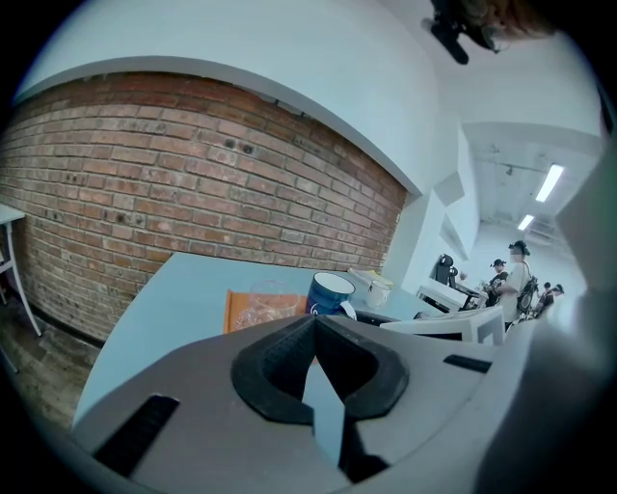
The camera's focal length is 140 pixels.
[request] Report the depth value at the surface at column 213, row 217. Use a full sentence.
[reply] The distance between the camera and the surface at column 213, row 217 comes out to 48.4 centimeters.
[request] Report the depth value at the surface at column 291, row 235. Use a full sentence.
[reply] The distance between the camera and the surface at column 291, row 235 comes out to 65.1 centimeters.
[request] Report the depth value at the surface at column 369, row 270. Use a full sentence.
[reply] The distance between the camera and the surface at column 369, row 270 comes out to 99.0 centimeters.
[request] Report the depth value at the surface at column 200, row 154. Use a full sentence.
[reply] The distance between the camera and the surface at column 200, row 154 comes out to 39.5 centimeters.
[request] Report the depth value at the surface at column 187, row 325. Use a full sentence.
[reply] The distance between the camera and the surface at column 187, row 325 comes out to 21.1 centimeters.
